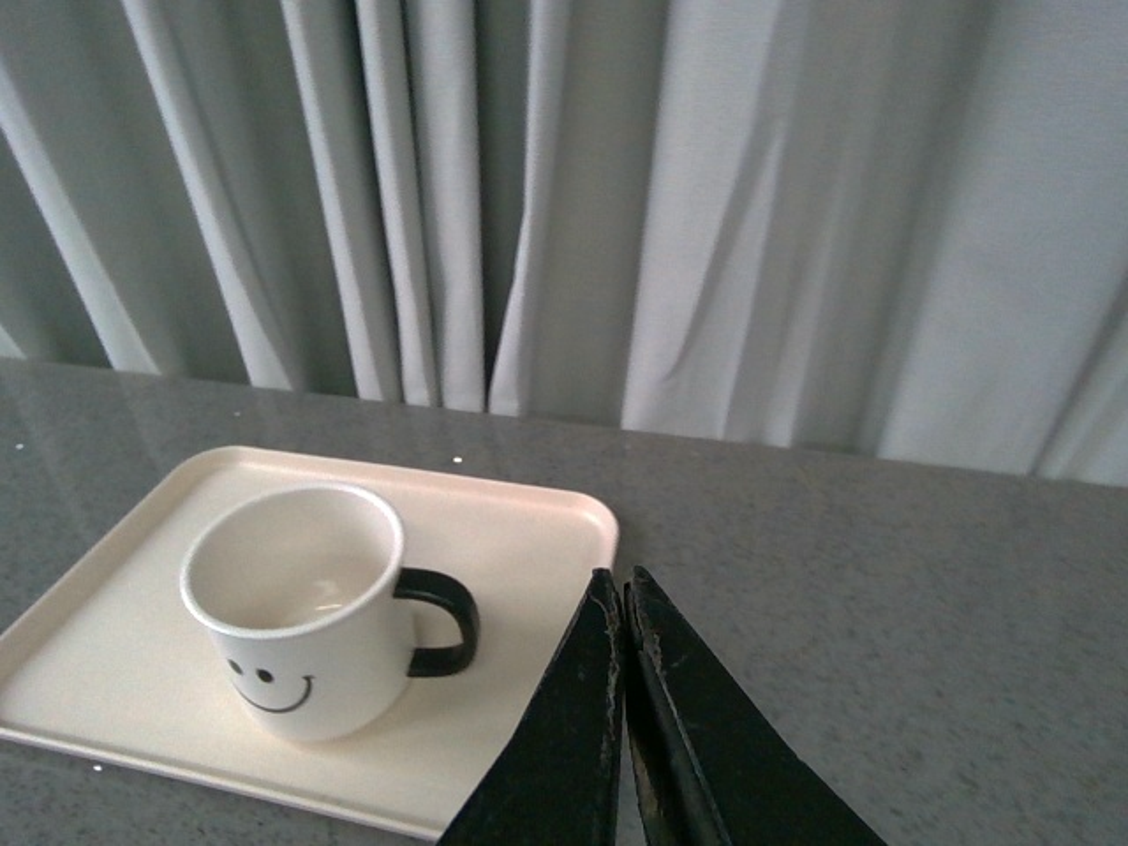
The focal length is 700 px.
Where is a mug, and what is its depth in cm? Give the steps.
Location: (295, 577)
Endpoints: (266, 493), (389, 705)
Apparent size = sqrt((389 - 266)^2 + (705 - 493)^2) = 245 px
Real size ≈ 11.7 cm
Distance = focal length * real size / apparent size = 700 * 11.7 / 245 = 33.4 cm
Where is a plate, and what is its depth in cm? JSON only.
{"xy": [111, 674], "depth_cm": 35.8}
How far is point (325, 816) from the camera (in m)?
0.298
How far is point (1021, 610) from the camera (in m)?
0.395
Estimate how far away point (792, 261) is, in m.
0.438
